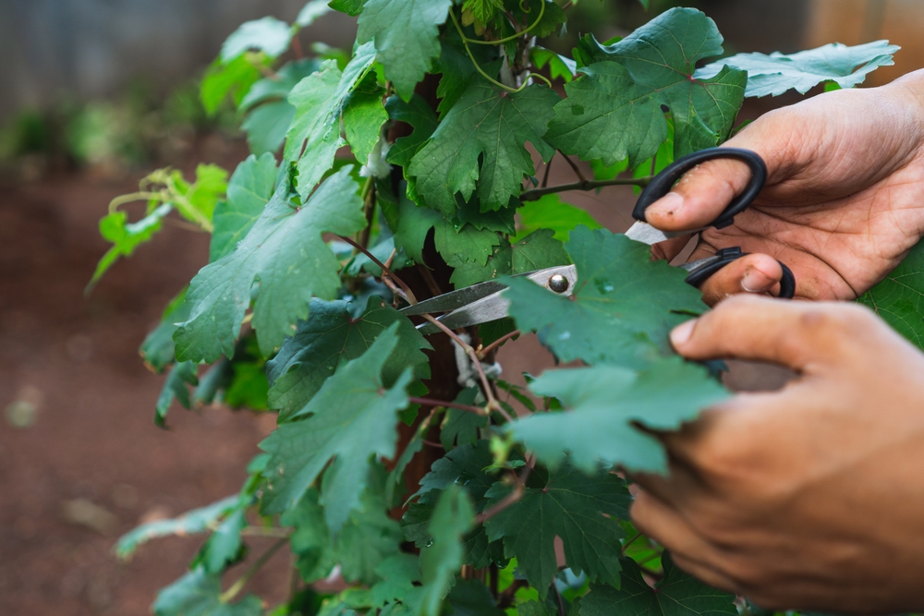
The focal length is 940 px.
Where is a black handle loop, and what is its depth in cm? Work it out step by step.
Position in the image: (696, 160)
Endpoints: (641, 192), (766, 173)
Apparent size = √((766 − 641)² + (192 − 173)²) = 126 px
Actual size ≈ 5.4 cm
Distance = focal length × actual size ÷ apparent size = 940 × 5.4 ÷ 126 = 40.3 cm
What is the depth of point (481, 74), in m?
0.408
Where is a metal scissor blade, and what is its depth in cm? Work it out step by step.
Position in the image: (496, 302)
Endpoints: (419, 330), (576, 271)
Apparent size = √((576 − 419)² + (330 − 271)²) = 168 px
Actual size ≈ 7.4 cm
Distance = focal length × actual size ÷ apparent size = 940 × 7.4 ÷ 168 = 41.4 cm
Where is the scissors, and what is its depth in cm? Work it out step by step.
Position in the image: (567, 275)
Endpoints: (418, 325), (764, 181)
Apparent size = √((764 − 418)² + (325 − 181)²) = 375 px
Actual size ≈ 16.3 cm
Distance = focal length × actual size ÷ apparent size = 940 × 16.3 ÷ 375 = 40.9 cm
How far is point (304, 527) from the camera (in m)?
0.545
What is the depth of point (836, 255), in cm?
48.3
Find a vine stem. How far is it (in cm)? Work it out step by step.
Position in the image: (585, 187)
Endpoints: (520, 195), (652, 177)
Apparent size = √((652 − 520)² + (195 − 177)²) = 133 px
Actual size ≈ 6.6 cm
Distance = focal length × actual size ÷ apparent size = 940 × 6.6 ÷ 133 = 46.6 cm
